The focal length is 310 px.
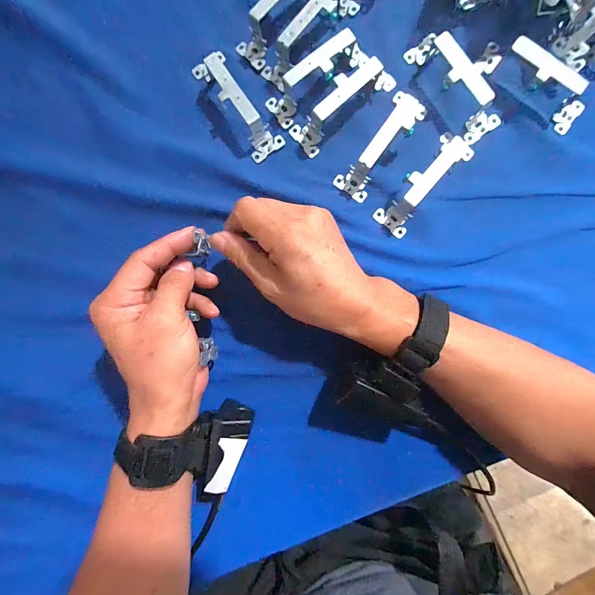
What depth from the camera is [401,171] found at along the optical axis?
0.910 ft

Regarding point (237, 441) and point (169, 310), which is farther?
point (237, 441)

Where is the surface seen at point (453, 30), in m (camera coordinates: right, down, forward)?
(0.145, -0.249, 0.285)

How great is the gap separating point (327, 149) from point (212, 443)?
27.2 cm

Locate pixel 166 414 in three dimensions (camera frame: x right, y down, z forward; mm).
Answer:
(-93, 83, 218)

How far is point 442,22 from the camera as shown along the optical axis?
0.284 meters

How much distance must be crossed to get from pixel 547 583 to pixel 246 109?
132.0 centimetres

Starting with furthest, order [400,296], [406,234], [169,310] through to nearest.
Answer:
1. [406,234]
2. [400,296]
3. [169,310]

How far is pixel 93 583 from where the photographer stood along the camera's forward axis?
225mm

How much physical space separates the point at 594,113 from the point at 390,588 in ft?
1.594

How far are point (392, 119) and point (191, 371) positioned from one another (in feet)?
0.851

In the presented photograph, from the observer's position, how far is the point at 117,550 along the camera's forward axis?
0.225 metres

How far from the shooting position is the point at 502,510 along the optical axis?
89.9 cm

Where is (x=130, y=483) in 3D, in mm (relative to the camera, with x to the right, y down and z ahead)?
(-117, 130, 215)

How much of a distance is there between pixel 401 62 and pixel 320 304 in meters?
0.251

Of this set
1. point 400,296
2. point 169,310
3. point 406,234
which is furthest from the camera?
point 406,234

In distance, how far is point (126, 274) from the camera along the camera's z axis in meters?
0.215

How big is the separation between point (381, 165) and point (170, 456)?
0.292 metres

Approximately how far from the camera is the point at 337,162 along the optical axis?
287 mm

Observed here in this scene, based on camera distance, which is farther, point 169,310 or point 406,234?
point 406,234

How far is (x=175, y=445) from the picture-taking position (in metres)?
0.220

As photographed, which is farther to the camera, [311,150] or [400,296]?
[311,150]

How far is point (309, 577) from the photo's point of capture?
33.1 cm
